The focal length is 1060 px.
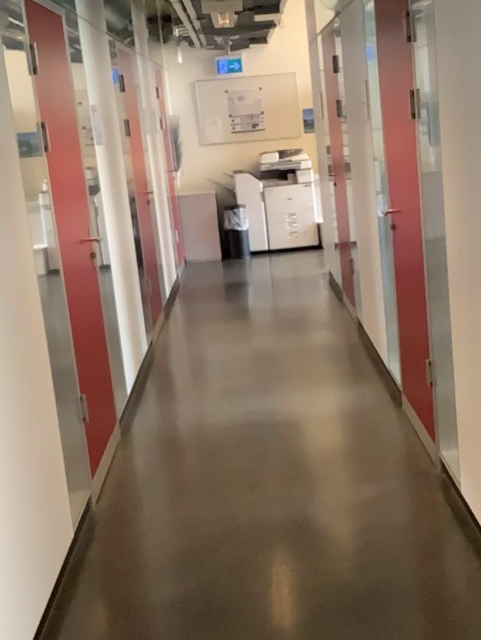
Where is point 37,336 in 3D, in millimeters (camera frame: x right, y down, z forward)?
(-727, 60, 3833)

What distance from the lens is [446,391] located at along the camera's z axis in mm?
4011

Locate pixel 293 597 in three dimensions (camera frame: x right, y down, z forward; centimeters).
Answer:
(17, 92, 347)

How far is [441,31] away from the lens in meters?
3.25

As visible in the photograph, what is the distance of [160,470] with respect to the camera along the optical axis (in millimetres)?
4935

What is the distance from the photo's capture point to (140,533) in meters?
4.19

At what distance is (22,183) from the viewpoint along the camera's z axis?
3.83 m

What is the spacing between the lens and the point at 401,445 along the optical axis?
493 centimetres

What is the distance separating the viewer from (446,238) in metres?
3.64

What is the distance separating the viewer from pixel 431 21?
332 centimetres

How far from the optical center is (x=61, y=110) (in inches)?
197
